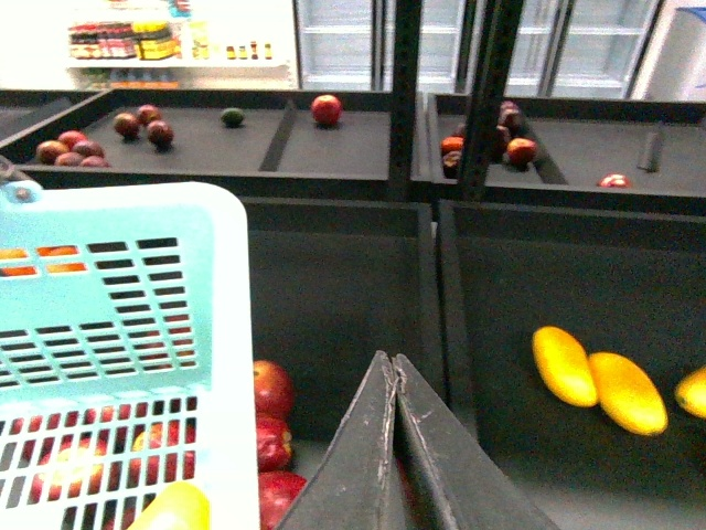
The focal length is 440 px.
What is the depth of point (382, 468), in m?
0.065
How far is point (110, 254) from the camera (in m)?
0.287
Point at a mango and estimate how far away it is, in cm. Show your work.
Location: (559, 353)
Opposite edges: (551, 325), (573, 404)
Size in the image = √((573 − 551)² + (404 − 325)²) = 82 px
Real size ≈ 11.5 cm
Depth = focal length × real size / size in the image = 440 × 11.5 / 82 = 61.7 cm
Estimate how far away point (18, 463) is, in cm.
35.1
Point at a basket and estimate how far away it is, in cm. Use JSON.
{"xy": [126, 339], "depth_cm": 34.4}
